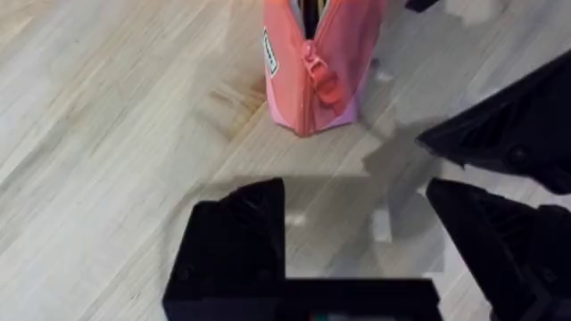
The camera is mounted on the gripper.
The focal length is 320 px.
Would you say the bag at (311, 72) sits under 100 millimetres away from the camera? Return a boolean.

false

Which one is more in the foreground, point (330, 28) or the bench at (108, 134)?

point (330, 28)

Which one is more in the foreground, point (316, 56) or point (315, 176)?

point (316, 56)

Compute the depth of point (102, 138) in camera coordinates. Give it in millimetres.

300 millimetres

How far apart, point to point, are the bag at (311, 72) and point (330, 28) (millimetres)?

30 millimetres

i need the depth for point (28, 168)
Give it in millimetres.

297 millimetres

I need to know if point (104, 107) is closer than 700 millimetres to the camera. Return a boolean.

true

